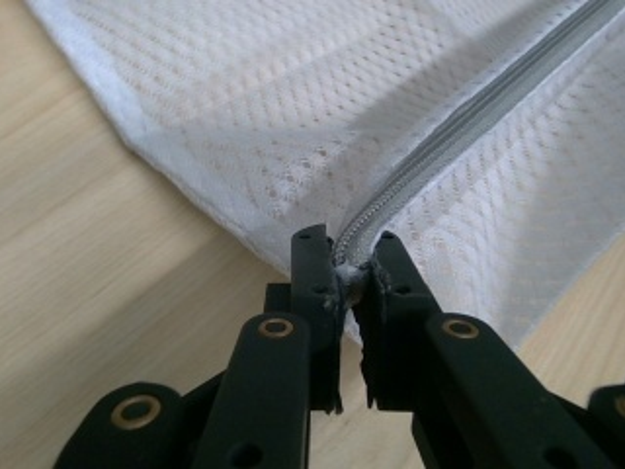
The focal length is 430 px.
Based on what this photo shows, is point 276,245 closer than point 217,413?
No

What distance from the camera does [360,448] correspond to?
0.141 m

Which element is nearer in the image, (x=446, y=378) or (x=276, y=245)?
(x=446, y=378)

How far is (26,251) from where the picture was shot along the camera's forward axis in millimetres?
126

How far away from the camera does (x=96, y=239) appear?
0.133 m

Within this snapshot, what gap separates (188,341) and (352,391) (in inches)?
2.28

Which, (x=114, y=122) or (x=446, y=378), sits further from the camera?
(x=114, y=122)

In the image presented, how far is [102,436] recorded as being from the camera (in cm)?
5.2

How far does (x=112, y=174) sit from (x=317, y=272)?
91 mm

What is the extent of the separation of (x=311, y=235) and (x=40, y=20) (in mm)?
129

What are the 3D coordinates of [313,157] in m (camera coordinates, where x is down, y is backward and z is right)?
(-0.029, -0.160, 0.000)

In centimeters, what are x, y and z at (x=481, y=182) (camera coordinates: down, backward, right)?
(-2.1, -17.5, 6.9)

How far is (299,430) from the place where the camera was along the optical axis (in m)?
0.051

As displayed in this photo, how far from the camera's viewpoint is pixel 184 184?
144mm

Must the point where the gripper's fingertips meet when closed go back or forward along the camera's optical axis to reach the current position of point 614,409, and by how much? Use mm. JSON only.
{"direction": "back", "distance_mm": 57}

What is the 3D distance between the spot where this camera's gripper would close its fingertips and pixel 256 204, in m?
0.043

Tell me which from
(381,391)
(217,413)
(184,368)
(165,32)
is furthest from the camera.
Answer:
(165,32)

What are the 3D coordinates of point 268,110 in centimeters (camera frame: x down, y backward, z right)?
(-4.8, -16.3, -1.7)

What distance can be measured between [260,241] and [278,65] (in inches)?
3.02

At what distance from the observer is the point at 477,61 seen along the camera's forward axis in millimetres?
197

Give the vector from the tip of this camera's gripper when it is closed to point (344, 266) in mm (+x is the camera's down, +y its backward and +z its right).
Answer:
(-1, 21, -1)

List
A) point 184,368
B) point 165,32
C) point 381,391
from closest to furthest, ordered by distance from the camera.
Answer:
1. point 381,391
2. point 184,368
3. point 165,32

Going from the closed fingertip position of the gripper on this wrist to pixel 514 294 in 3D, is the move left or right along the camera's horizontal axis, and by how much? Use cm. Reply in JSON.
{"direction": "right", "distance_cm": 7.4}

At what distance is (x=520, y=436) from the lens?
0.162 ft

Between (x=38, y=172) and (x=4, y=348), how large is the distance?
5.4 cm

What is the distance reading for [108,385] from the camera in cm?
12.3

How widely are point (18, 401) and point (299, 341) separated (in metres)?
0.097
